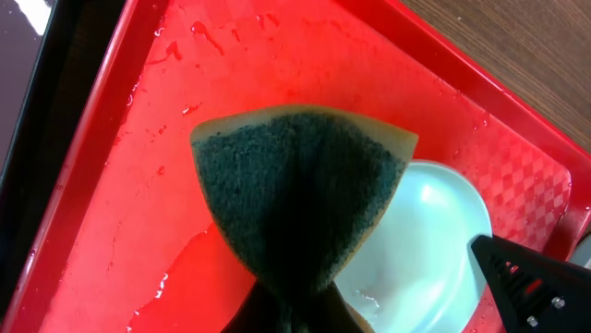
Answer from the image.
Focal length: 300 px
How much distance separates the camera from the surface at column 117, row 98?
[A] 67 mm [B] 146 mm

[B]

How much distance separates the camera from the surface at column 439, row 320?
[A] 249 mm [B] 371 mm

[A]

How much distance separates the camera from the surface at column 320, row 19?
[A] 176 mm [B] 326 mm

[A]

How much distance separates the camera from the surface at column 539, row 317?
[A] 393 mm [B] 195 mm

[B]

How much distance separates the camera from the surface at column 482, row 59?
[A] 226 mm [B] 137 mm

[A]

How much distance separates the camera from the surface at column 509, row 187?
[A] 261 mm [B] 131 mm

[A]

